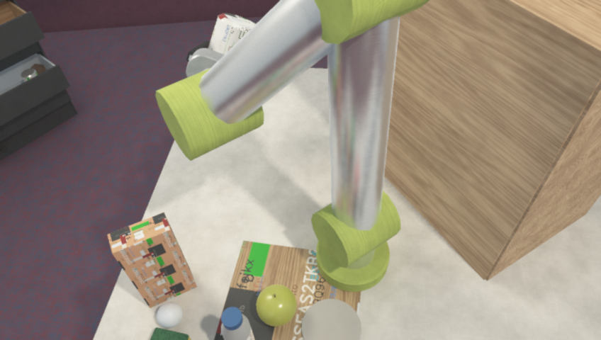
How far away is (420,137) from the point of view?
80.8cm

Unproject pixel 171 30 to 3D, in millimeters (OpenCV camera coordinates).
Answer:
(-855, -925, 3031)

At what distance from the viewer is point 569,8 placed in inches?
20.39

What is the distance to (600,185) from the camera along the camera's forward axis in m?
0.806

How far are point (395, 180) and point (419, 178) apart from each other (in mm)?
91

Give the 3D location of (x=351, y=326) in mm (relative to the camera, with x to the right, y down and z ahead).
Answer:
(86, 265, 775)

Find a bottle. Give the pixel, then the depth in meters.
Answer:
[235, 325], 0.657 meters

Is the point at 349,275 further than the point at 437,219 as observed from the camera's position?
No

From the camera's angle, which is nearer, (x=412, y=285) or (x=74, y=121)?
(x=412, y=285)

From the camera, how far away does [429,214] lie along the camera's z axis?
2.927ft

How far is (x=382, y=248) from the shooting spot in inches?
32.89

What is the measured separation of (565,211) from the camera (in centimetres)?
78.9

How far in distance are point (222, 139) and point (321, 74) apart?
0.670m

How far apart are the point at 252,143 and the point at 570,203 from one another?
25.59 inches

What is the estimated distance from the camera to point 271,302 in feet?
2.452

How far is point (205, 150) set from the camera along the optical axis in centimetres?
60.7

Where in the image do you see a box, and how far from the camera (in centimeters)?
(152,259), 72.1 centimeters

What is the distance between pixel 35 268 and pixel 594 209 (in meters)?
1.990

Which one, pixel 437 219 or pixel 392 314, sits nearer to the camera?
pixel 392 314
